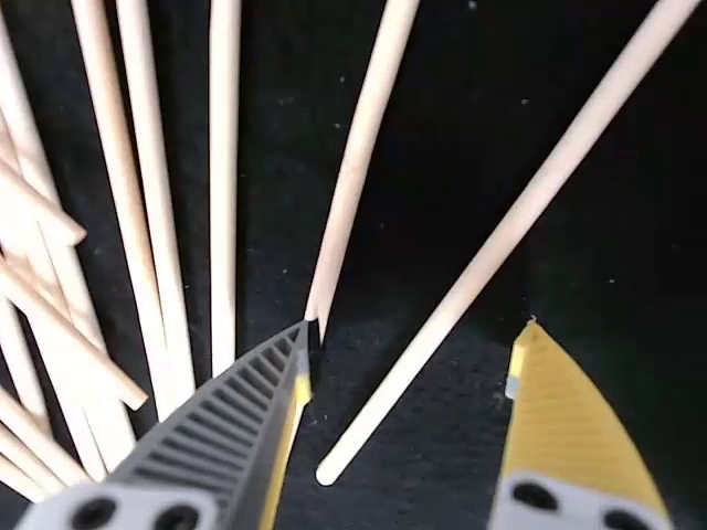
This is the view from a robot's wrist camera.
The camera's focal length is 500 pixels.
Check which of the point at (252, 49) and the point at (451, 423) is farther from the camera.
point at (451, 423)
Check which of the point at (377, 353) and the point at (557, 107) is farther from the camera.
point at (377, 353)
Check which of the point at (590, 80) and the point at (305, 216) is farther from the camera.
point at (305, 216)
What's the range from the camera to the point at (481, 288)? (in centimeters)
12.0
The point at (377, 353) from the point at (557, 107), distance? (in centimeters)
7.2
